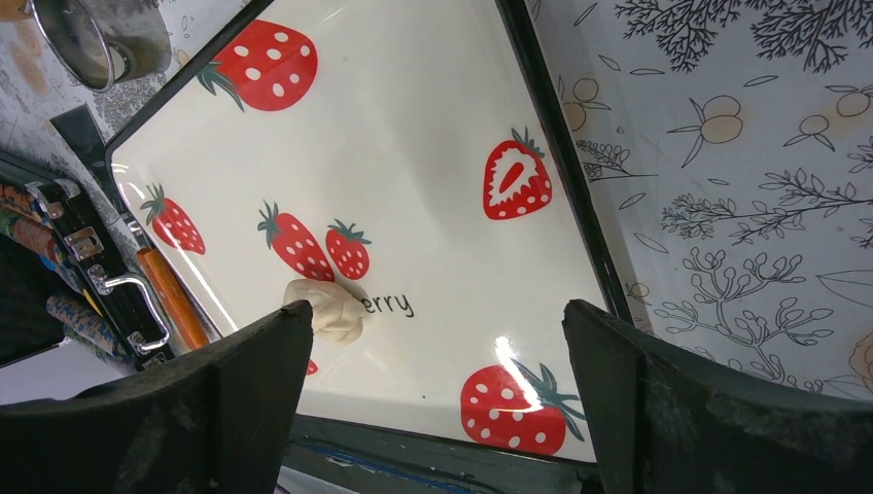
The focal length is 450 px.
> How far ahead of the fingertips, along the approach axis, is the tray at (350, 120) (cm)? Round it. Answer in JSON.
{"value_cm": 10}
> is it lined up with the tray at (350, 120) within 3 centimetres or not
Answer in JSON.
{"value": false}
